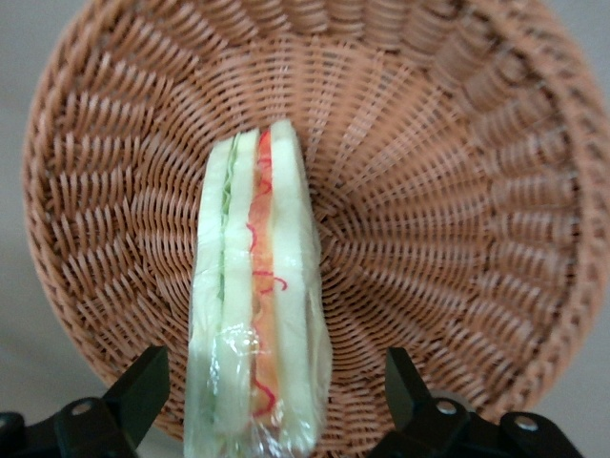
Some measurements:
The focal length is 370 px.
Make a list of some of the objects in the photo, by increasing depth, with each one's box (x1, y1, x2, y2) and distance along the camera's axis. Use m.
1. wrapped sandwich: [184, 120, 332, 458]; 0.137 m
2. brown wicker basket: [24, 0, 610, 456]; 0.196 m

